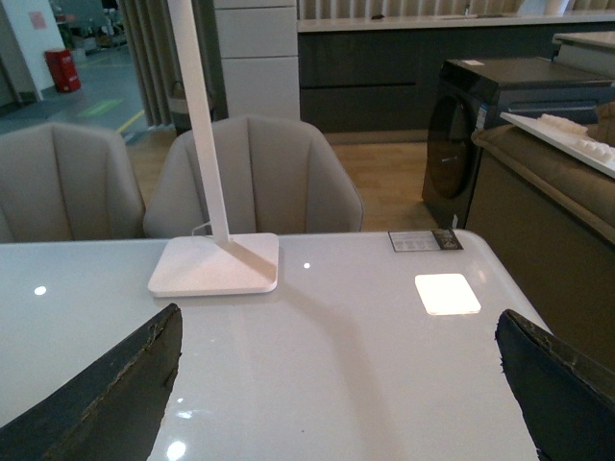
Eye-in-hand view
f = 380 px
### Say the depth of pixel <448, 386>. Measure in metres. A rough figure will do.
0.50m

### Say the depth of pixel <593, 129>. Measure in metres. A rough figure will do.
1.46m

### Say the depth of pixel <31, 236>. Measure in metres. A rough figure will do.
0.98m

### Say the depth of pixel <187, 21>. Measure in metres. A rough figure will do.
0.53m

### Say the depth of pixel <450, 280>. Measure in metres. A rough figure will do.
0.68m

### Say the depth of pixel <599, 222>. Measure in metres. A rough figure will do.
1.01m

